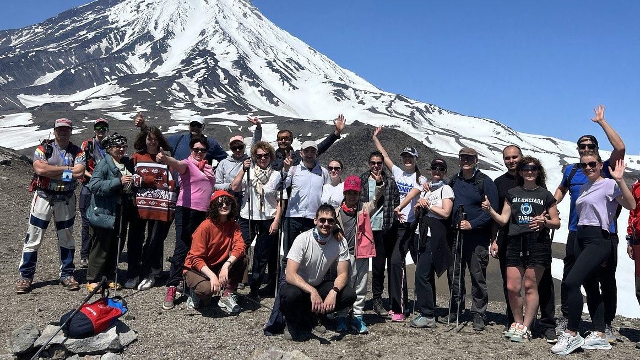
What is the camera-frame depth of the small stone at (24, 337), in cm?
454.7
